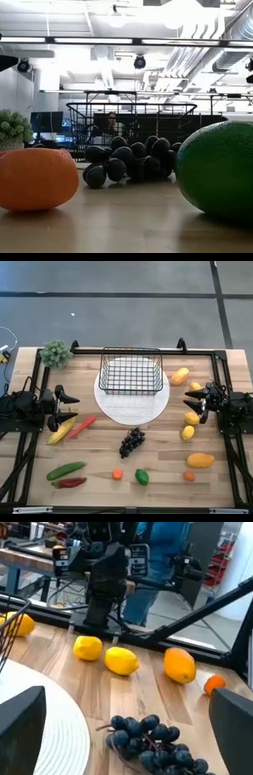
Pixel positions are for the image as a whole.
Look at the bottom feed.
**I'm checking: the spot at [113, 708] further than 8 in from the camera?**
yes

**Distance of the spot at [193, 774] from the lens?**
13.6 in

**Need depth of the spot at [236, 543] from the camera.**
179.3 in

**how far apart the table @ [65, 676] and the spot at [236, 543]**
181.8 in

**Q: distance between the spot at [113, 708] and the spot at [179, 698]?**
5.7 in

**The spot at [99, 772] or the spot at [179, 698]: which one is farther away from the camera?**
the spot at [179, 698]

**Identify whichever of the spot at [19, 732] and the spot at [8, 668] lies farther from the camera.**
the spot at [8, 668]

